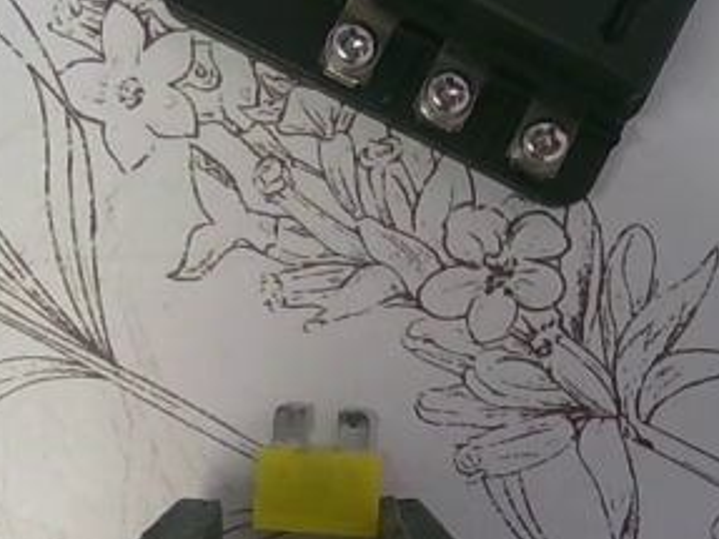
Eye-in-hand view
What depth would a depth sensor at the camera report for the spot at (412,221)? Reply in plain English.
About 15.3 cm.
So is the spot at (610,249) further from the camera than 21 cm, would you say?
No
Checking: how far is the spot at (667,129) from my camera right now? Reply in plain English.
It's 15.5 cm away.
